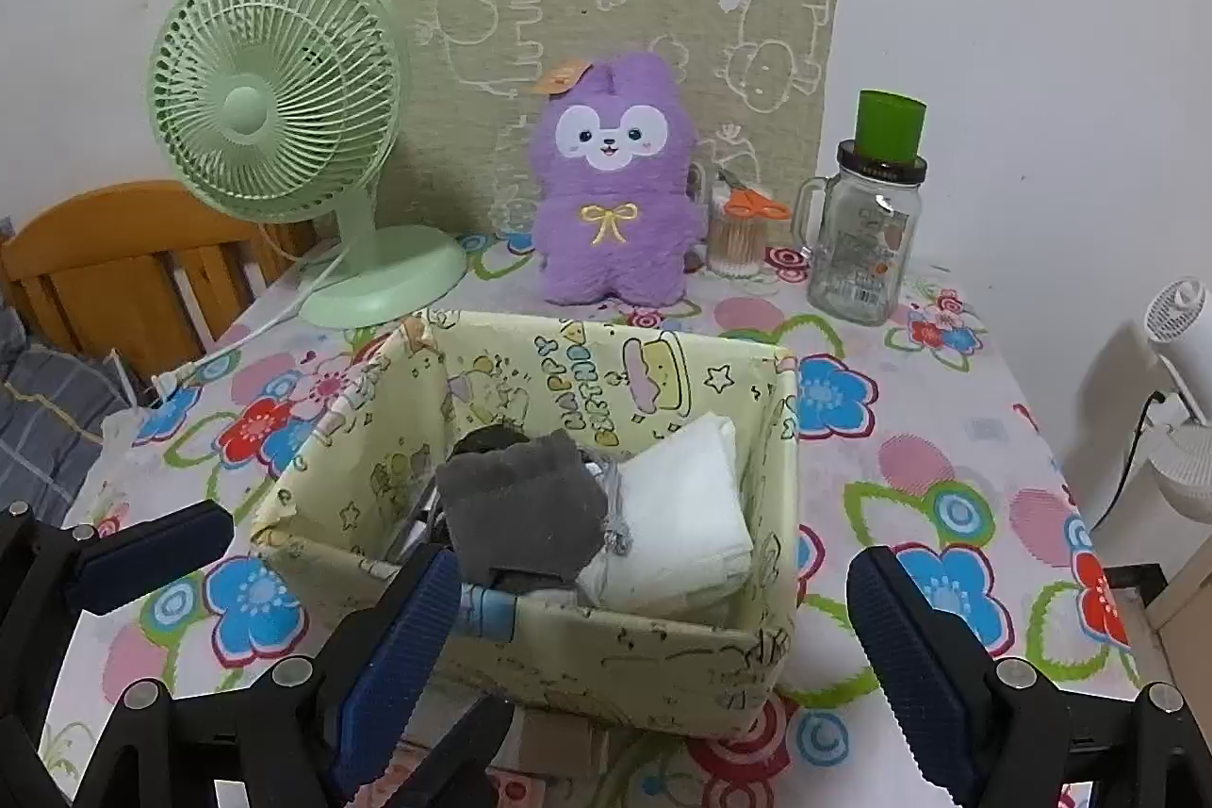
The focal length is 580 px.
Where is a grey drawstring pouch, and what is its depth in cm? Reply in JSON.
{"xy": [526, 507], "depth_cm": 22.6}
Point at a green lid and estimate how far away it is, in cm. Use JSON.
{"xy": [892, 129], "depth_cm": 36.7}
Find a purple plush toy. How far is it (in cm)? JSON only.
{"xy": [611, 196], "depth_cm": 43.2}
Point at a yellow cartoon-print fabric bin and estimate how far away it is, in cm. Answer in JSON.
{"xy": [658, 658], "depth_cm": 16.1}
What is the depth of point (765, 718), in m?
0.225
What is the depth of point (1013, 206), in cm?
50.9
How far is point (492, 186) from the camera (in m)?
0.557
